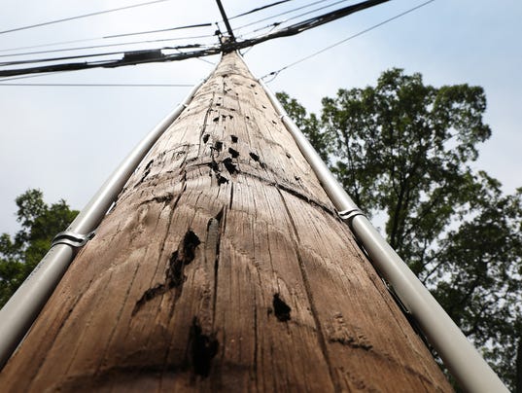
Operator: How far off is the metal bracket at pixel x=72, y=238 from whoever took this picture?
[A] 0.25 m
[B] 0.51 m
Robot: [B] 0.51 m
